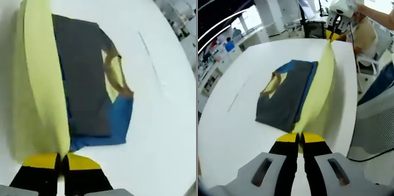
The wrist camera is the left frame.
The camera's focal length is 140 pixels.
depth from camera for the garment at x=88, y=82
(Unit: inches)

12.1

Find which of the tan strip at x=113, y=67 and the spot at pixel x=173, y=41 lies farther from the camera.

spot at pixel x=173, y=41

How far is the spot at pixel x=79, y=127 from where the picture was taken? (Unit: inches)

10.3

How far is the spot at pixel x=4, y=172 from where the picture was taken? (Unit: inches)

6.6

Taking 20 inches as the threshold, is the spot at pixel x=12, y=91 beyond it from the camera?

No.

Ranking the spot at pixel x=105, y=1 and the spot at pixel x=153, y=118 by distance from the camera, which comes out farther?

spot at pixel x=105, y=1

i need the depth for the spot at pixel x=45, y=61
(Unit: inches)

4.9

